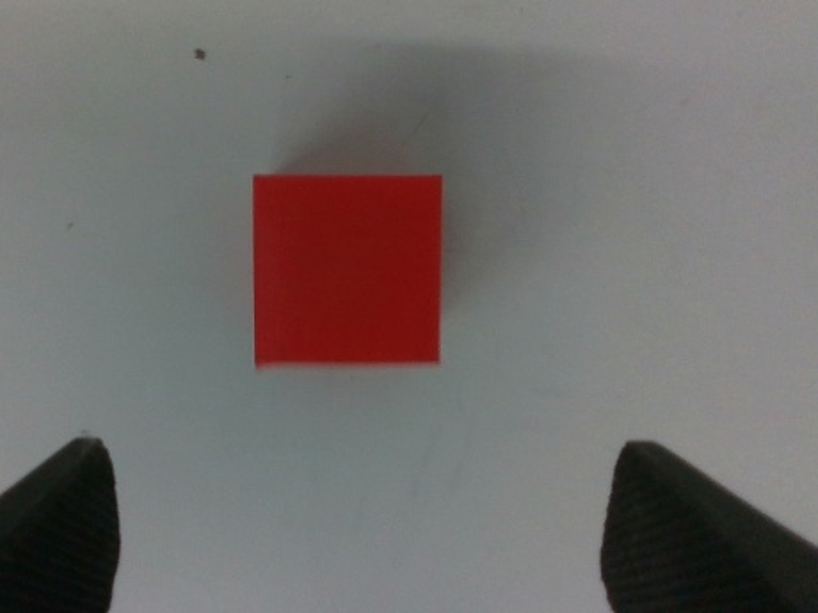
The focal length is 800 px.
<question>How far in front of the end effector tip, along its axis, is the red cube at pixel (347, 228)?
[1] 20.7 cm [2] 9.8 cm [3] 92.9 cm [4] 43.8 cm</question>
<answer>2</answer>
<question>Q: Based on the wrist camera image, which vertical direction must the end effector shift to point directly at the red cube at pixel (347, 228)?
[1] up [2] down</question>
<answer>1</answer>
